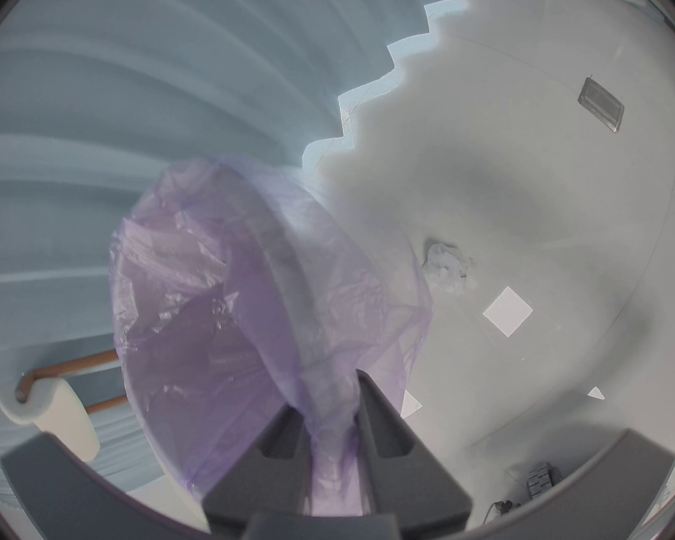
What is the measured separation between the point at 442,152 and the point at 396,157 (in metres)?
0.106

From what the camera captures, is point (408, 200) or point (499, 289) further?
point (408, 200)

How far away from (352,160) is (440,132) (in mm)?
226

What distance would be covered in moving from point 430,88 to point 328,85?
0.249 m

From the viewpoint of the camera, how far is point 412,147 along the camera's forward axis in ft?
1.402

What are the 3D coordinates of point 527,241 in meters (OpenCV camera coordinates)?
(0.376, -0.056, 0.325)

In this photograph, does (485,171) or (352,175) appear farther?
(352,175)

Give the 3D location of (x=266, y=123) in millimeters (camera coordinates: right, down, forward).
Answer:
(-158, -326, 397)

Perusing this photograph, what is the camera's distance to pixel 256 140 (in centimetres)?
40.6

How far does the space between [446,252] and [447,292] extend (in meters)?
0.118

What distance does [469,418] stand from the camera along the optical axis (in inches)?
15.56

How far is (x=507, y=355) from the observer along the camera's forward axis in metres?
0.355

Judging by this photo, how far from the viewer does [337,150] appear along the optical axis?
0.529 m

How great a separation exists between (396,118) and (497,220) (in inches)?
13.22

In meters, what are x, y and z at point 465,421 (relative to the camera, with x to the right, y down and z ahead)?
(0.318, 0.377, 0.399)

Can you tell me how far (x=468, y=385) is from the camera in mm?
399

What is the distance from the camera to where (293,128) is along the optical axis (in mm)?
443

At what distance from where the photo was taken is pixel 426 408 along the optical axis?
1.484 feet

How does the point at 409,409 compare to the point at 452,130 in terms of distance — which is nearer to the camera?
the point at 452,130

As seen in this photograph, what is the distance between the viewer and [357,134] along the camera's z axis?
0.494 metres

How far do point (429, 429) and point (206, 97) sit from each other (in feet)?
2.901
